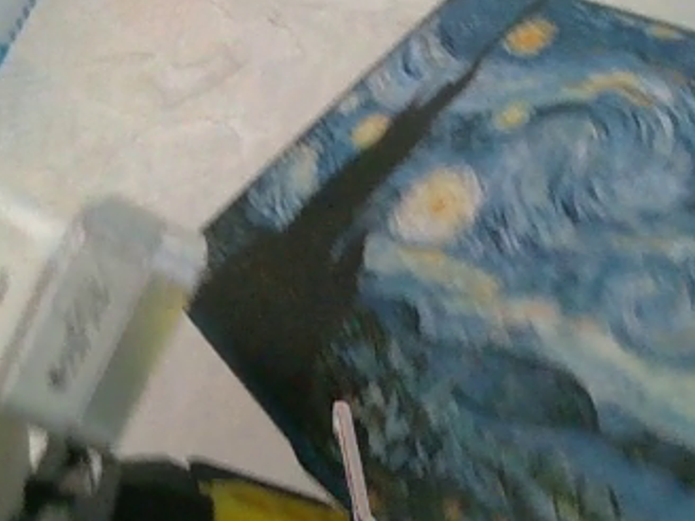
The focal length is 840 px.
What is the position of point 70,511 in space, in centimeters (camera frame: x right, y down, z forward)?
(-5.7, 5.2, 17.2)

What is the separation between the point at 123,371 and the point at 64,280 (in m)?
0.020

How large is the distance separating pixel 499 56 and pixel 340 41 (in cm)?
19.5

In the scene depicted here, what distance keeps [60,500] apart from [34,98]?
19.23 inches

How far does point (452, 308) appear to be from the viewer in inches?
7.62

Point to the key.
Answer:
(357, 490)

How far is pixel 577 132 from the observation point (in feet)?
0.636

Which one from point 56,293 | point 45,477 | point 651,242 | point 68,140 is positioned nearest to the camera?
point 56,293

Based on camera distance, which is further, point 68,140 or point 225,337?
point 68,140

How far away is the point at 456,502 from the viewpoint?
169 mm

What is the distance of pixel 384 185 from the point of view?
227mm

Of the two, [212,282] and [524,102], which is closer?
[524,102]

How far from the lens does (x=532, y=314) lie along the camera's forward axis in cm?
17.9

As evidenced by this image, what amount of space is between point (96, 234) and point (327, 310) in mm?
84

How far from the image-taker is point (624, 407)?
0.513 feet

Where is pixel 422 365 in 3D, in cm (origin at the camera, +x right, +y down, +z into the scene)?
(1.7, 2.4, 19.1)

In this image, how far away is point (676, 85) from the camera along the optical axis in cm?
18.2

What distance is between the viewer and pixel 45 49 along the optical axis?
636mm
